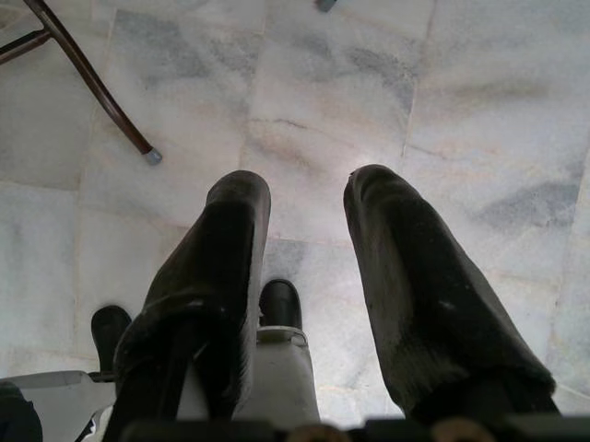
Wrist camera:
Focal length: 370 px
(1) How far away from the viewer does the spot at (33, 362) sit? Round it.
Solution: 66 centimeters
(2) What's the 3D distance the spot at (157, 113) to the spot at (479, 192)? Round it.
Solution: 59 centimeters
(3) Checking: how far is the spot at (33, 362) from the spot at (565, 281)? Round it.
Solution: 96 centimeters
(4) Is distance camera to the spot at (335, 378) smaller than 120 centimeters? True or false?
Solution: True
